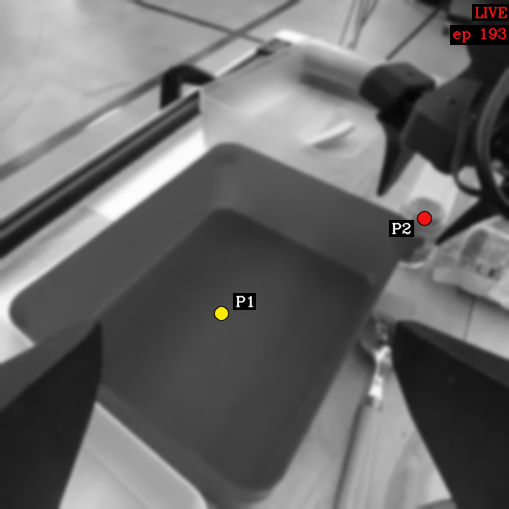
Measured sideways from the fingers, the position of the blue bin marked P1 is 0.1 inches left.
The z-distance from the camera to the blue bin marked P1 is 14.5 inches.
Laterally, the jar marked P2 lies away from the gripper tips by 6.8 inches right.
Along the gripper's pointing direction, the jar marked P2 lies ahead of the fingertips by 11.1 inches.
